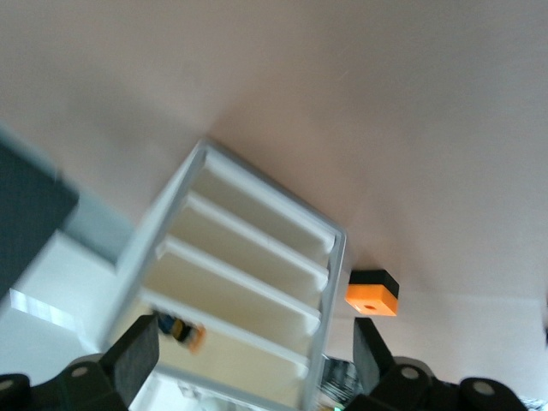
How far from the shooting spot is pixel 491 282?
55.0 cm

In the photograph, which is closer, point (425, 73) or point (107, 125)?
point (425, 73)

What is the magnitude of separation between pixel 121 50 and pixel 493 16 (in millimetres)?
375

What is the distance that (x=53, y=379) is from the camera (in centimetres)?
10.4

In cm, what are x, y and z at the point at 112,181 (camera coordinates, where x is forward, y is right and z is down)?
(68.2, -33.9, -5.8)

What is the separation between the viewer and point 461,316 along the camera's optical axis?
27.51 inches

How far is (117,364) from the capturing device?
11.5 centimetres

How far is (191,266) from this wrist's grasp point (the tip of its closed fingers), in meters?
0.27

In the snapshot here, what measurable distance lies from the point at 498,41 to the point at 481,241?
0.30 metres

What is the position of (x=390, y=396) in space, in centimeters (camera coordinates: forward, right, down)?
(9.1, 3.1, 5.2)

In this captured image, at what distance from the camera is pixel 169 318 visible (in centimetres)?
39.7

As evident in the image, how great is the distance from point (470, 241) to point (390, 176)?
173 millimetres

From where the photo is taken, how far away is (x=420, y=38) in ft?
0.90

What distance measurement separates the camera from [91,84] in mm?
454

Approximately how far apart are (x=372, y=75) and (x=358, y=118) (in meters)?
0.05

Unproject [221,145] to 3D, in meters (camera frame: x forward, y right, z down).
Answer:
(0.478, -0.080, -0.091)

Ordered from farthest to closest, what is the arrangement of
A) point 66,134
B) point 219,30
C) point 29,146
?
point 29,146
point 66,134
point 219,30

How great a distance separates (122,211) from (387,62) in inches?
27.68

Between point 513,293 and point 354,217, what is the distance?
1.017ft

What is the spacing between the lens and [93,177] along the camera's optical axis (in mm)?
699

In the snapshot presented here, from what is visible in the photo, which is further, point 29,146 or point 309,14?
point 29,146

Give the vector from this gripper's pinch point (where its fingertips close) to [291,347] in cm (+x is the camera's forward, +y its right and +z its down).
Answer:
(30.3, 3.1, 13.3)

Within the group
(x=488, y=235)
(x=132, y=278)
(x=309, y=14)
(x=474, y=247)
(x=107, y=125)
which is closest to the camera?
(x=309, y=14)

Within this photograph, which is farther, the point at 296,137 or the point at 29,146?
the point at 29,146

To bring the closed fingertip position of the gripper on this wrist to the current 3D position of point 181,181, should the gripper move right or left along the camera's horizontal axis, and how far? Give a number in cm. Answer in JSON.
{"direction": "left", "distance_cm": 11.0}

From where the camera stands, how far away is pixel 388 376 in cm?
10.4

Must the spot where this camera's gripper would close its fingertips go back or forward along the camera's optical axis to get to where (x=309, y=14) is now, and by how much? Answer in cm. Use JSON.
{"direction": "forward", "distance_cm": 12.2}
